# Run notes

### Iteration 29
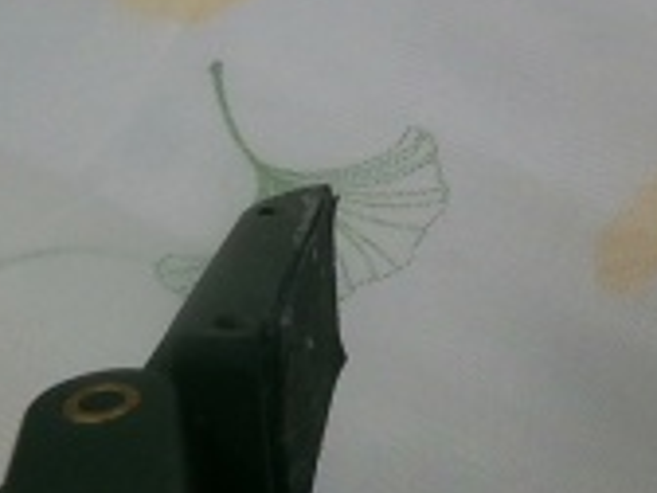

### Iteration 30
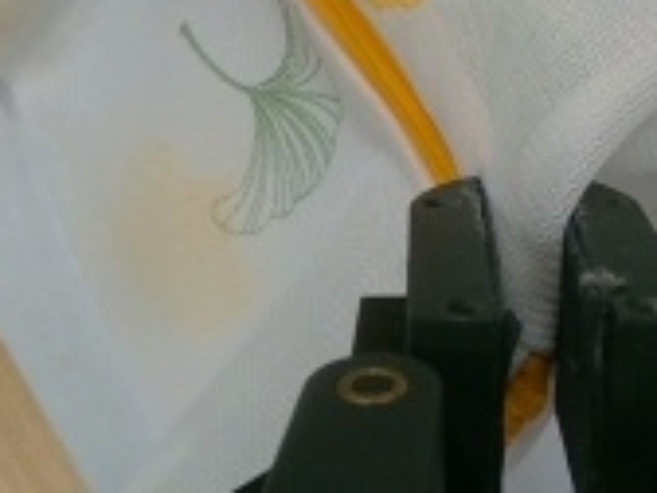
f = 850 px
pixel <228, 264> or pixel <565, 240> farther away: pixel <228, 264>
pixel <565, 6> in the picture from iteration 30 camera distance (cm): 10.3
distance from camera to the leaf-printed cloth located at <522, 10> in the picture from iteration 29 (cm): 16.4
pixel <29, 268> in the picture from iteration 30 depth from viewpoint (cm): 21.3
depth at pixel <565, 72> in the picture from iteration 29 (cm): 15.6
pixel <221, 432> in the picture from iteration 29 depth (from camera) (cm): 7.5
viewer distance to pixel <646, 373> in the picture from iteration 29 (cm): 13.0
